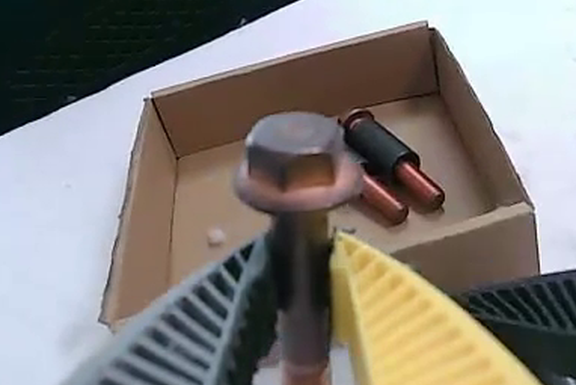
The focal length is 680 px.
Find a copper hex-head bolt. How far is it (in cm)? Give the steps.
Location: (386, 156)
Edges: (381, 174), (406, 146)
Size in pixels = sqrt((406 - 381)^2 + (174 - 146)^2) = 38 px
True size ≈ 2.2 cm
Distance from the camera = focal length * true size / size in pixels = 680 * 2.2 / 38 = 39.4 cm
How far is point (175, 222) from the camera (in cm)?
41.9
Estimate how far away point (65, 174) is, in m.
0.48
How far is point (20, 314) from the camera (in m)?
0.37
